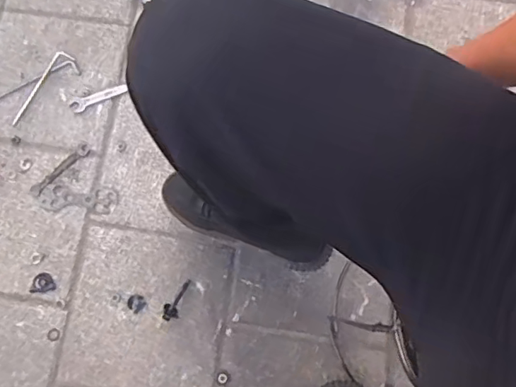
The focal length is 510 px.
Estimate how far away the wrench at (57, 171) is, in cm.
87.3
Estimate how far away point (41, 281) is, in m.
0.822
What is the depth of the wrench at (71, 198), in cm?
86.0
